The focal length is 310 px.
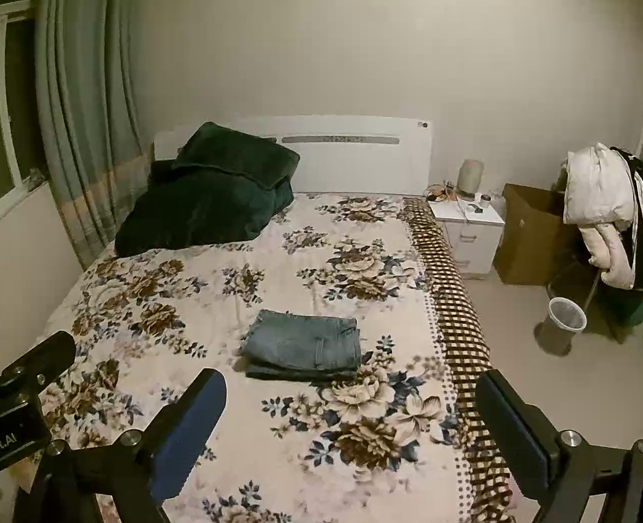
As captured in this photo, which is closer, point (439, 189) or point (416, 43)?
point (416, 43)

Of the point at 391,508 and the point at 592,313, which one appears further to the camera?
the point at 592,313

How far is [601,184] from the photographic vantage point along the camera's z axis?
3.858 feet

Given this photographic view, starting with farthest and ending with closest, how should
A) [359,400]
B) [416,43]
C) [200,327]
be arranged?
[416,43] → [200,327] → [359,400]

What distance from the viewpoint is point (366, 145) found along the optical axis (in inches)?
72.40

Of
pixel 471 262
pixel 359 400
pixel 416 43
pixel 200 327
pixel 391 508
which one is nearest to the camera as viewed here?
pixel 391 508

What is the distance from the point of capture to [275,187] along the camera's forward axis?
1743 millimetres

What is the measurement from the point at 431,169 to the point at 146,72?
2151mm

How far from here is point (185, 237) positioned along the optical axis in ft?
4.82

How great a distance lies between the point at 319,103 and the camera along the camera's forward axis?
1775 millimetres

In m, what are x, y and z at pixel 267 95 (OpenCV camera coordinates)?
(-0.363, -1.063, 1.763)

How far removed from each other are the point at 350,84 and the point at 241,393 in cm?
175.4

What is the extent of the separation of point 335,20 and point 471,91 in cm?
95.9

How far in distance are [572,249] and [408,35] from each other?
69.77 inches

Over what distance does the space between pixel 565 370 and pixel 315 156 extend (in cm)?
202.9

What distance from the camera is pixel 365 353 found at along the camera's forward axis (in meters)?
0.92

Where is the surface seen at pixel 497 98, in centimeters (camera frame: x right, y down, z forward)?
(111.7, -109.1, 158.0)

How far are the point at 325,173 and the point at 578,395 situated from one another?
2055 millimetres

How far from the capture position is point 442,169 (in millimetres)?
1939

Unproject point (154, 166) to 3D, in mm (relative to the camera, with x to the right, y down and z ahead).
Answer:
(-1201, -687, 1918)

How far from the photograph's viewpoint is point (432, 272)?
124.6 centimetres

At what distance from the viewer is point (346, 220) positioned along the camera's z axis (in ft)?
5.39

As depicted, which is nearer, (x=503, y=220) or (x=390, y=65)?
(x=390, y=65)
